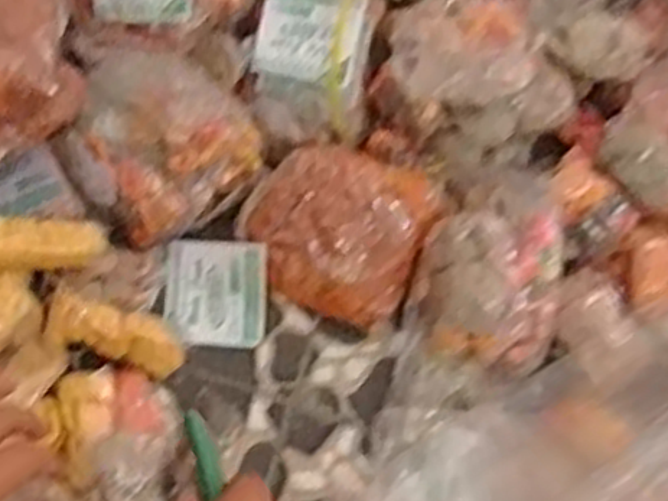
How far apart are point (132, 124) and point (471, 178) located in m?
0.322

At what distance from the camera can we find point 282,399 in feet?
2.994

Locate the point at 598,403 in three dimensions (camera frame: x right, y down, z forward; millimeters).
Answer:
(224, 136, 926)

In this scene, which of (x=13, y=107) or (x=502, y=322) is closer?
(x=13, y=107)

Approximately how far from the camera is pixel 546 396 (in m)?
0.932

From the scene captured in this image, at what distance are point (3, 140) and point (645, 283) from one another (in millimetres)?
595

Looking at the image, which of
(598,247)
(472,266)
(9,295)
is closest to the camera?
(9,295)

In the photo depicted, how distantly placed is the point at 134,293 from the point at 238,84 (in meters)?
0.233

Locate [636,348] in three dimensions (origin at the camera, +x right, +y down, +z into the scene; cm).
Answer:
(25.7, 8.9, 94.1)

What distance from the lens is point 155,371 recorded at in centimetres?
87.1

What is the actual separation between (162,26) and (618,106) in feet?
1.489

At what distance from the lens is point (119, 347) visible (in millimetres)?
846

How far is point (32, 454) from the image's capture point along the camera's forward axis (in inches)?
20.15

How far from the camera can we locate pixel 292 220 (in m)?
0.914

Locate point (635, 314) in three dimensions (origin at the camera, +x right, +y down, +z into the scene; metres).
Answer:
(0.258, 0.059, 0.951)

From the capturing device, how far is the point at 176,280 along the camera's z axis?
91.9cm

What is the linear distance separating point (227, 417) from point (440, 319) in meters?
0.208

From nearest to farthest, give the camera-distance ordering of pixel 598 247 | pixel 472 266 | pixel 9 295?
pixel 9 295 → pixel 472 266 → pixel 598 247

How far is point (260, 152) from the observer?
953 millimetres

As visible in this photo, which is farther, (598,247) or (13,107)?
(598,247)

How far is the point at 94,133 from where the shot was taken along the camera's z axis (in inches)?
34.59

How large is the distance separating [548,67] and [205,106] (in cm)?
31.5
